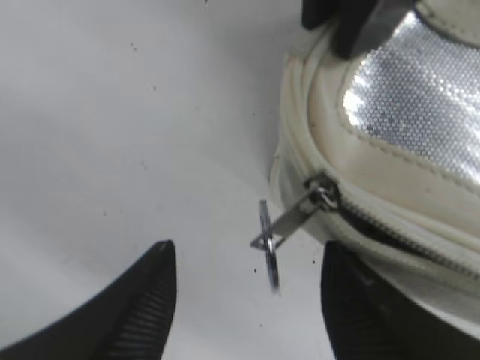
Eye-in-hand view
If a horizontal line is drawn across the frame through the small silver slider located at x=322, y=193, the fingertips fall below it.
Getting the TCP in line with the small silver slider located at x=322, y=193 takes 20mm to the right and 33mm up.
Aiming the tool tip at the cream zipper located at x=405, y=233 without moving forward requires 40mm to the right and 25mm up.
